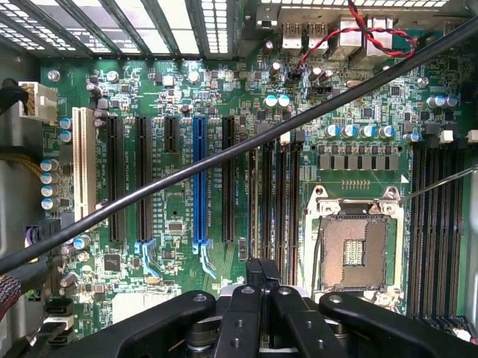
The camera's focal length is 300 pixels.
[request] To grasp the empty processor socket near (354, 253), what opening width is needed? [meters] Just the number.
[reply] 0.047
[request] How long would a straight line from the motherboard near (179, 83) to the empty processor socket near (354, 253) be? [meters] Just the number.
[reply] 0.183
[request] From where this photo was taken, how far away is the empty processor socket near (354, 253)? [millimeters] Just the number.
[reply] 223
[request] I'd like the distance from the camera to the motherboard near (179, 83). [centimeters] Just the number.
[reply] 21.4
